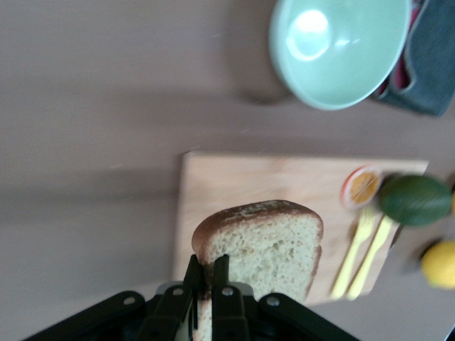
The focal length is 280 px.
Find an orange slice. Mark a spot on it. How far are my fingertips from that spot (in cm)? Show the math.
Where the fingertips would meet: at (211, 271), depth ~ 16.4 cm
Orange slice: at (360, 186), depth ~ 34.2 cm
Ahead = object depth - fingertip depth = 34.2 - 16.4 = 17.8 cm
Right of the fingertips ~ 17.5 cm
Down from the fingertips ~ -4.1 cm
Distance = sqrt(ahead**2 + right**2 + down**2) = sqrt(17.8**2 + 17.5**2 + (-4.1)**2) = 25.3 cm
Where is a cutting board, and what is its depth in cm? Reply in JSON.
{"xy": [218, 181], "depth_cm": 28.3}
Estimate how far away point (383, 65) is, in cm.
24.6
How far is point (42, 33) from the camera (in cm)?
20.3
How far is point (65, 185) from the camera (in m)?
0.250
